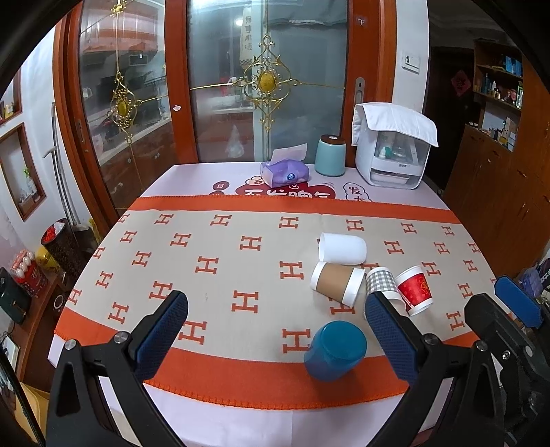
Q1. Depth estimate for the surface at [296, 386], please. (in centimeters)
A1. 24.4 cm.

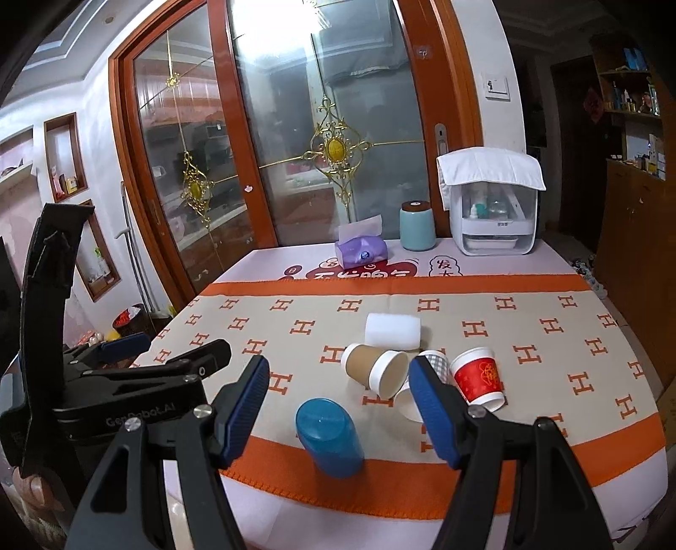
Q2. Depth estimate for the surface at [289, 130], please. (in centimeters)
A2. 76.0 cm.

